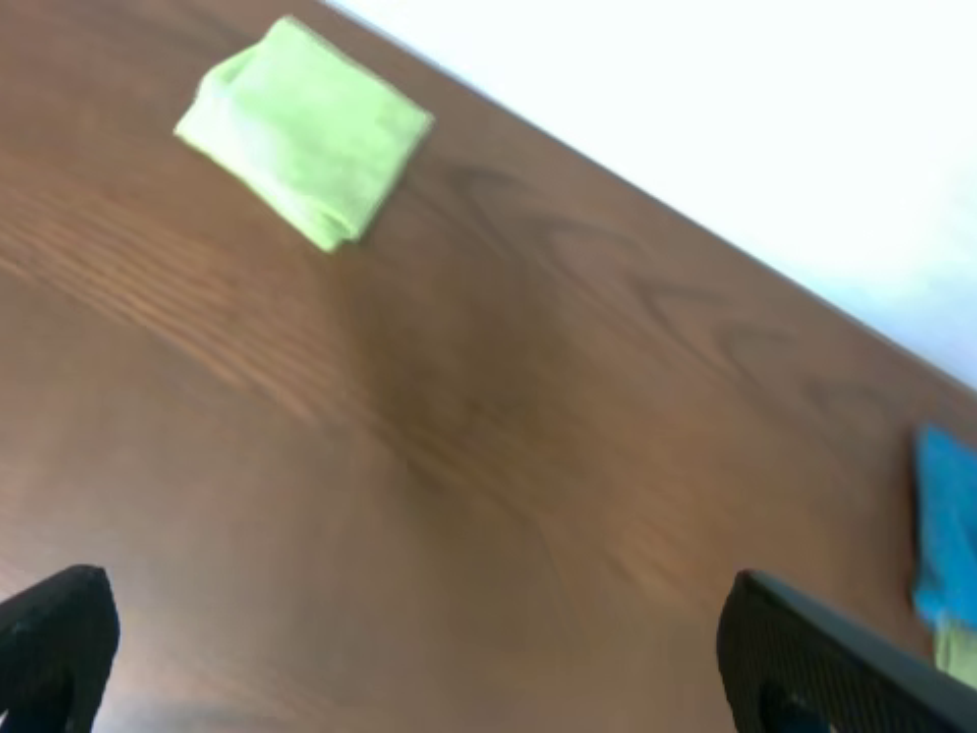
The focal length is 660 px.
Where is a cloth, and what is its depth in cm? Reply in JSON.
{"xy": [306, 125], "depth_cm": 52.3}
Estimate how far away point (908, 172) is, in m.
0.54
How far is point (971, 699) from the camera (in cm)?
6.0
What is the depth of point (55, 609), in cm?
8.0
